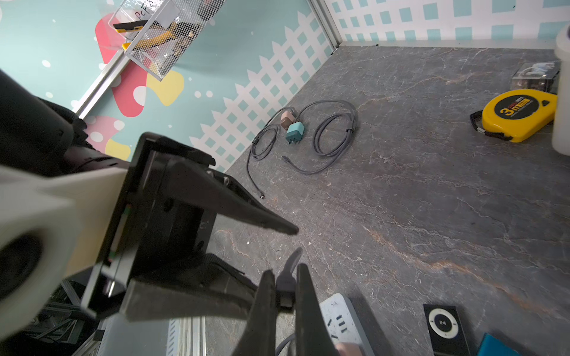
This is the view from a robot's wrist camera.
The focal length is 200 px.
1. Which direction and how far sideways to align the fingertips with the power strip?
Best guess: 73 mm to the right.
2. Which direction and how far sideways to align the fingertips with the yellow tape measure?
Best guess: 265 mm to the right.
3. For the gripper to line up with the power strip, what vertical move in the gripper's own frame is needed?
Estimate: 169 mm down.
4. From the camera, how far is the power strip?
It's about 237 mm away.
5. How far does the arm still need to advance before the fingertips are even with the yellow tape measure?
Approximately 171 mm.
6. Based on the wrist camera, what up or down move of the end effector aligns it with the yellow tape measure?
Just 28 mm up.
